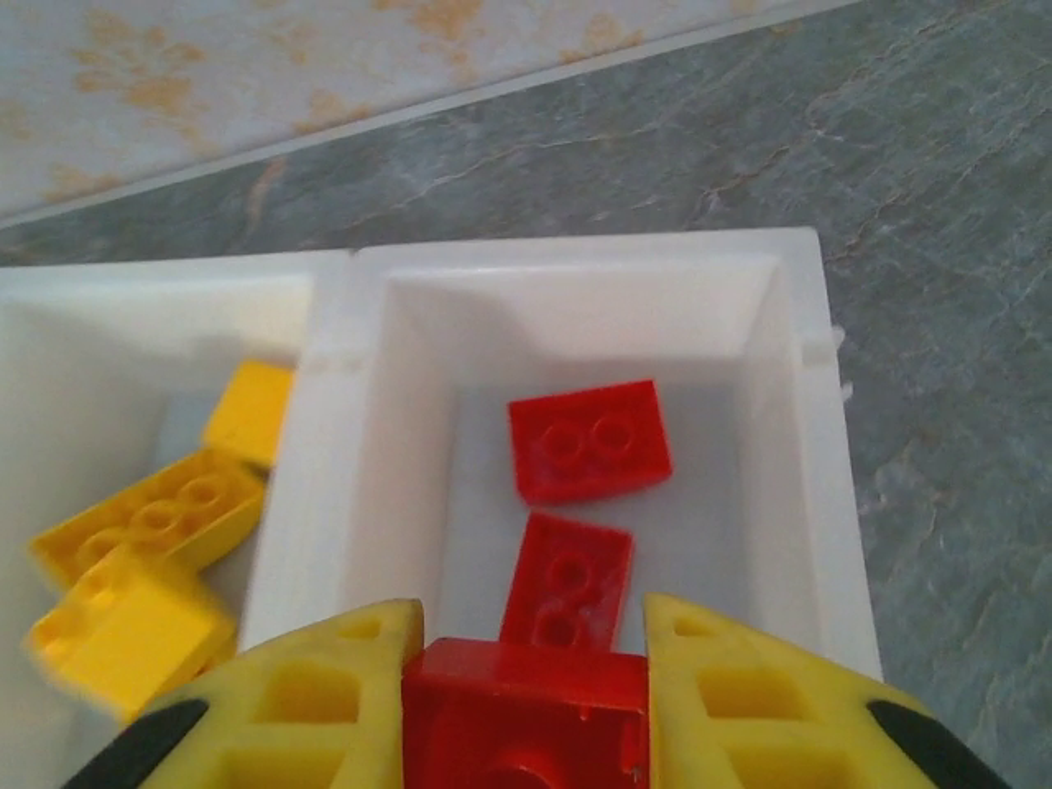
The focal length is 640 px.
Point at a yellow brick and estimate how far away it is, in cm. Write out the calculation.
Position in the image: (242, 428)
Opposite edges: (237, 455), (262, 362)
Span in pixels = √((262 − 237)² + (455 − 362)²) = 96 px
True span ≈ 3.2 cm
Distance from the camera = focal length × true span ÷ span in pixels = 640 × 3.2 ÷ 96 = 21.3 cm
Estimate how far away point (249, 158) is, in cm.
31.3
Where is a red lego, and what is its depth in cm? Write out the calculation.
Position in the image: (594, 442)
Opposite edges: (515, 456), (663, 432)
Span in pixels = √((663 − 515)² + (456 − 432)²) = 150 px
True span ≈ 4.6 cm
Distance from the camera = focal length × true span ÷ span in pixels = 640 × 4.6 ÷ 150 = 19.6 cm
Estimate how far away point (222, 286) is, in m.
0.180
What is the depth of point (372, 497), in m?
0.156
